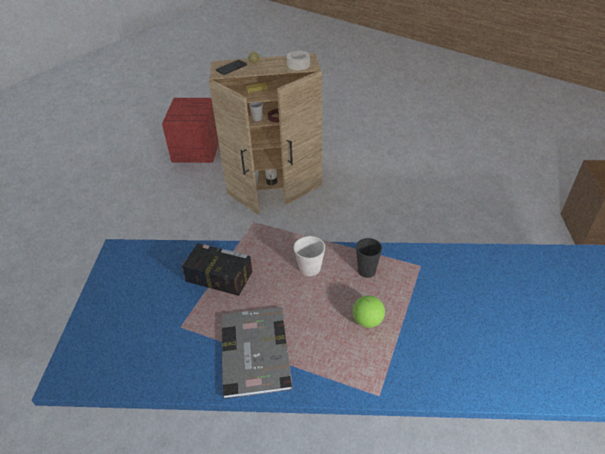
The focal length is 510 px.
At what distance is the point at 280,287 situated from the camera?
1.418 meters

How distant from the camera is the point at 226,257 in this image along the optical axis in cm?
141.6

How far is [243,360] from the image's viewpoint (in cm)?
123.8

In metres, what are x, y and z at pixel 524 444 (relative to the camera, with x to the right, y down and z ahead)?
(0.806, 0.790, 1.853)

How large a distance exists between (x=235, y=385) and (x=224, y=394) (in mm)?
33

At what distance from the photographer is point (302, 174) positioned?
9.188ft

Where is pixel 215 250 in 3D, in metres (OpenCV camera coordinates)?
(-0.244, 0.067, 1.436)

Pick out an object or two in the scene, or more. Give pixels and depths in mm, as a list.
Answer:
- box [217, 268]: 1386 mm
- cup [309, 250]: 1467 mm
- book [255, 353]: 1251 mm

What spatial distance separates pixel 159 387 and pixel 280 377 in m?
0.286

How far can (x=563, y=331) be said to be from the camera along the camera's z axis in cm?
129.1

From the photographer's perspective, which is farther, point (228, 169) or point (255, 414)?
point (228, 169)

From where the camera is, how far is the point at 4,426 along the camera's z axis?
1956mm

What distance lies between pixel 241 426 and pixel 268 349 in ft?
2.698

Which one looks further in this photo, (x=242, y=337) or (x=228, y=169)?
(x=228, y=169)

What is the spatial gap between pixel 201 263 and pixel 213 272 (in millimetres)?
49

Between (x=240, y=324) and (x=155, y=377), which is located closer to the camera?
(x=155, y=377)

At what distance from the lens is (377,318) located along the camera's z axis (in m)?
1.271

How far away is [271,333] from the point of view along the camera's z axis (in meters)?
1.294
